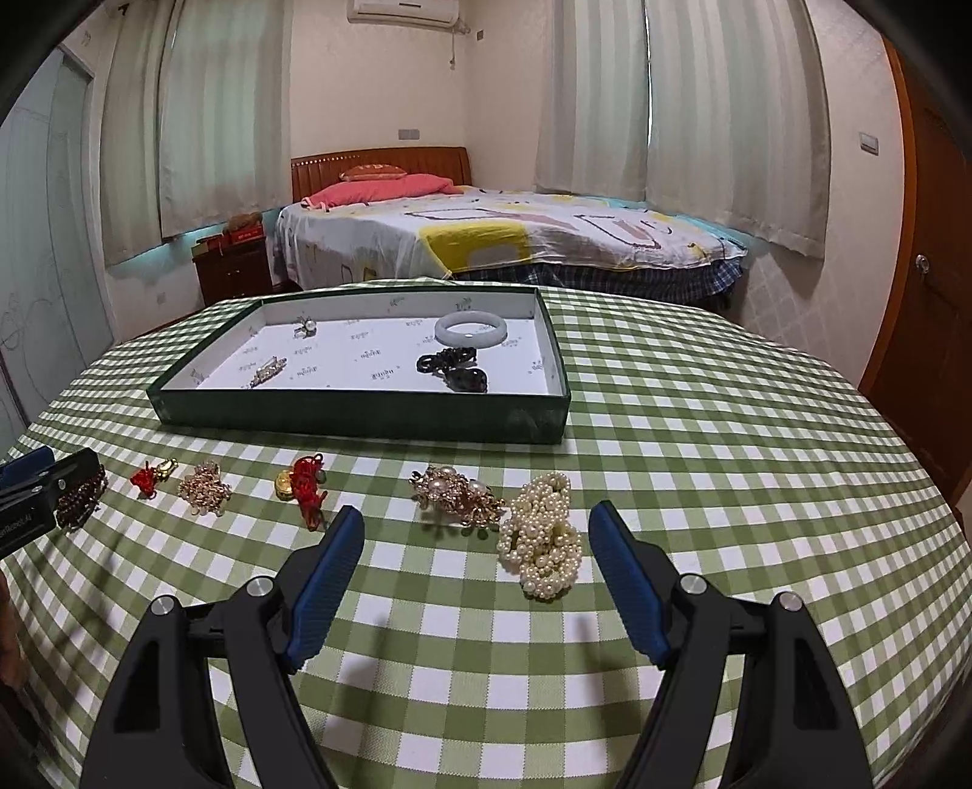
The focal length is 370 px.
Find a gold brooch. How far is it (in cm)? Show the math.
Position in the image: (456, 495)
Endpoints: (447, 514), (465, 476)
Size in pixels = sqrt((465 - 447)^2 + (514 - 476)^2) = 42 px
Real size: about 2.1 cm
Depth = focal length * real size / size in pixels = 370 * 2.1 / 42 = 18.5 cm
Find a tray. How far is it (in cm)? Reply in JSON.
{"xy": [365, 413], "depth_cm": 21.7}
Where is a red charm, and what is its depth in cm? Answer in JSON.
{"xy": [304, 486], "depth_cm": 17.8}
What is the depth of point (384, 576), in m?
0.15
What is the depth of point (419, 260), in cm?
56.6
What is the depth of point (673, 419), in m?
0.24
